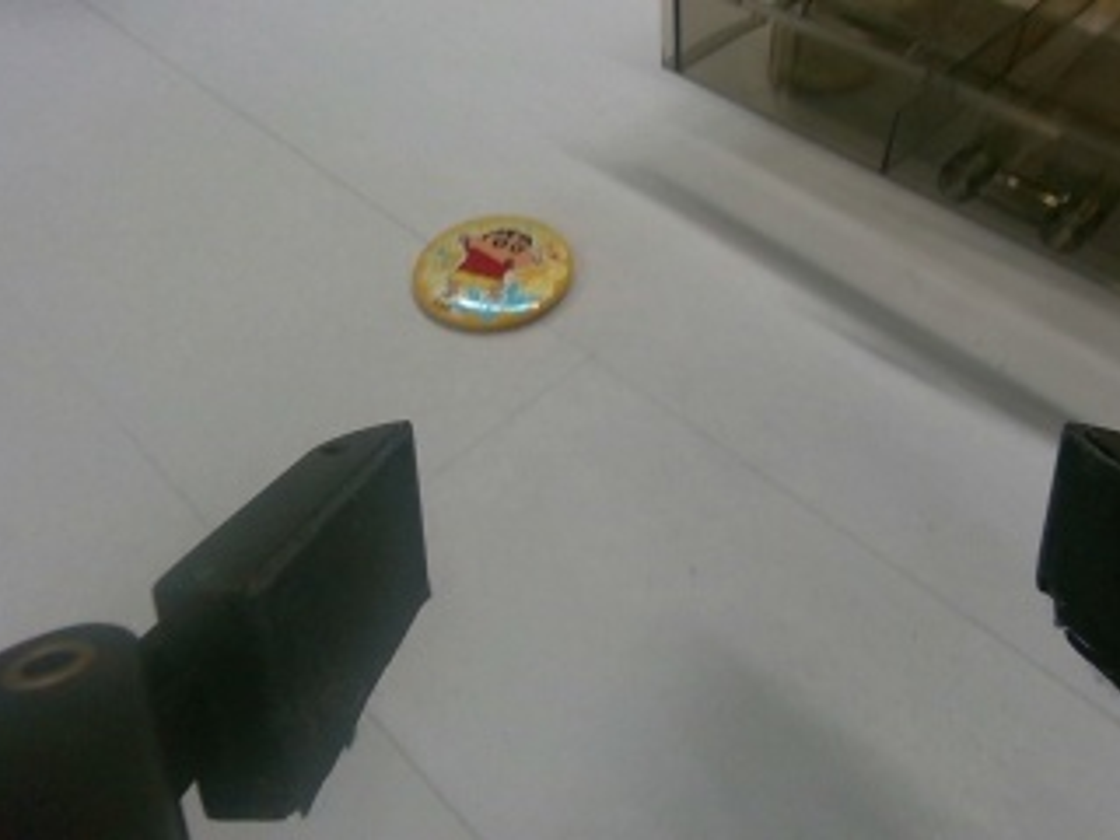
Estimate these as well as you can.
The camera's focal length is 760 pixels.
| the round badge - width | 1.7 in |
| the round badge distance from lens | 8.1 in |
